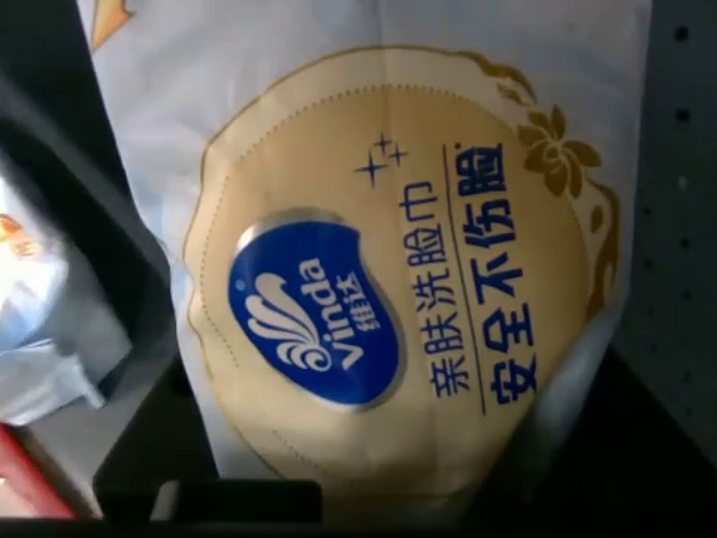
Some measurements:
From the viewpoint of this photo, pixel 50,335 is 20.3 cm away.
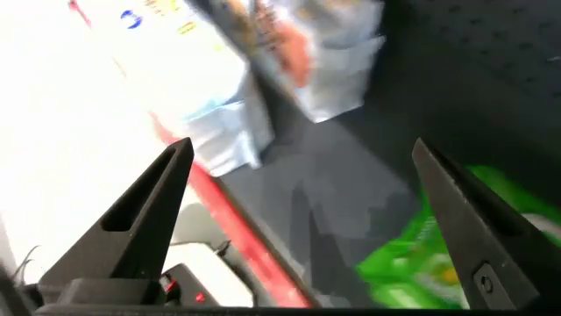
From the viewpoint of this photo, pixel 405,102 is 30.6 cm away.
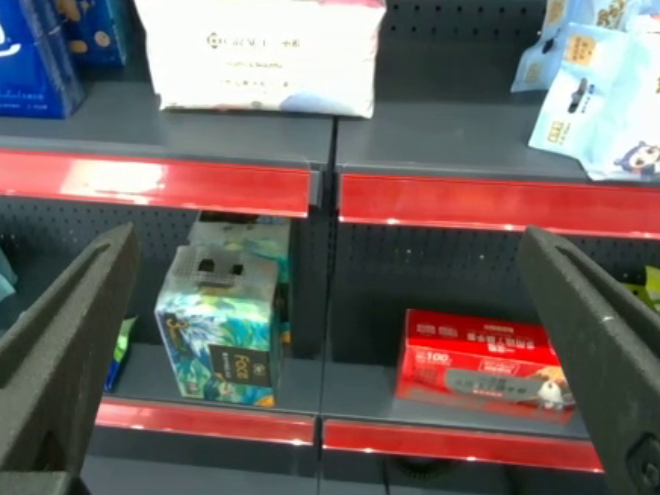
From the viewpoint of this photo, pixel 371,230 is 73.1 cm away.
